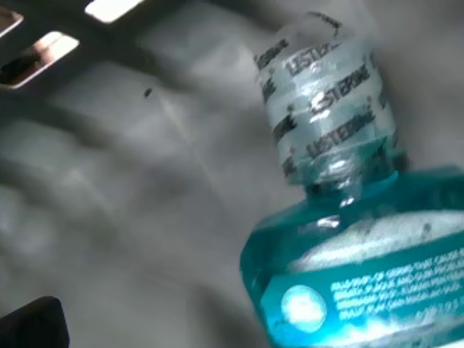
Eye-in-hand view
<question>Do you need to move left to be aligned with the blue mouthwash bottle at (387, 264)? Answer yes or no.</question>
<answer>no</answer>
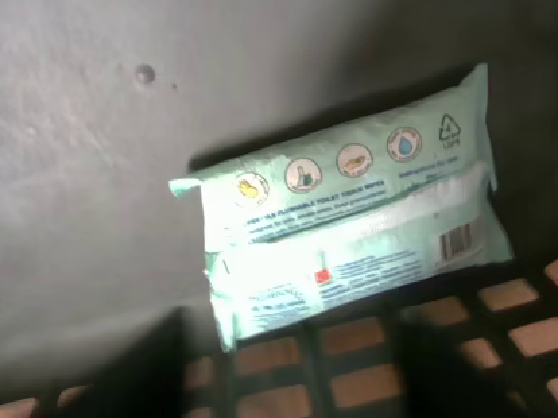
<question>Do you need to move left to be aligned with the wipes pack? Answer yes or no.</question>
<answer>no</answer>
